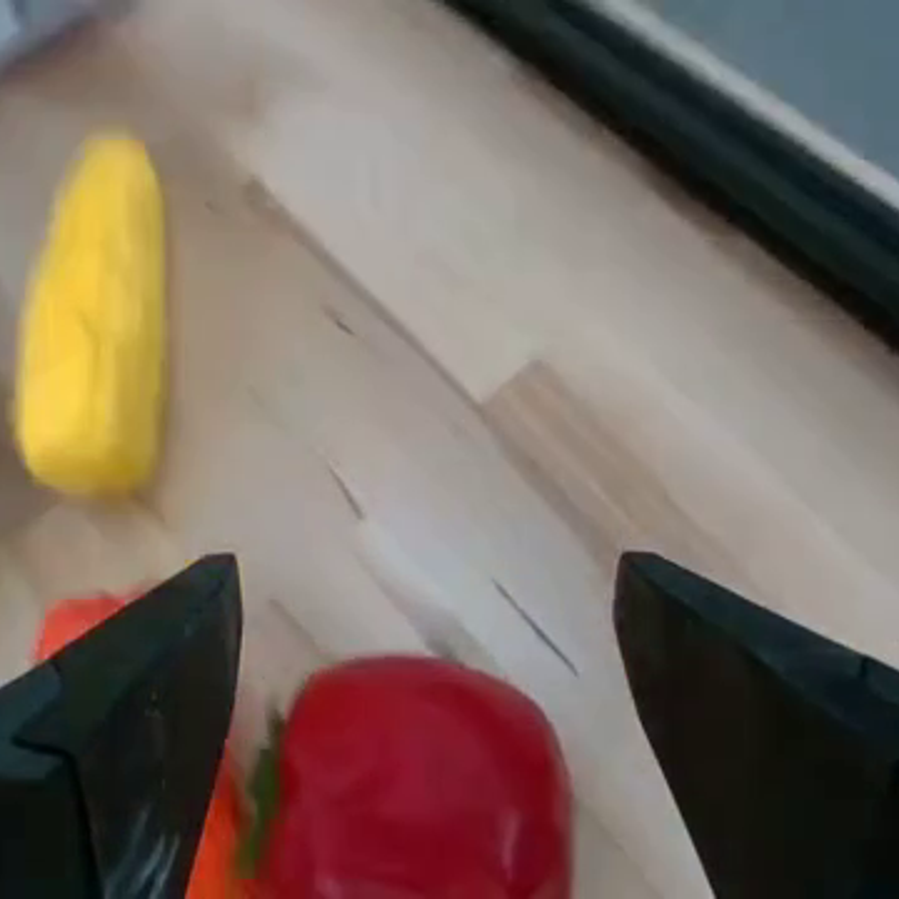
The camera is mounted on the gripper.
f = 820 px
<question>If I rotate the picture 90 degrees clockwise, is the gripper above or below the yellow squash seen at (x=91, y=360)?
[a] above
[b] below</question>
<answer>[b] below</answer>
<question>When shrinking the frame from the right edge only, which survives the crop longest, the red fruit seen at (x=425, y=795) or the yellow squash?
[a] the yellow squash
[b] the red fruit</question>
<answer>[a] the yellow squash</answer>
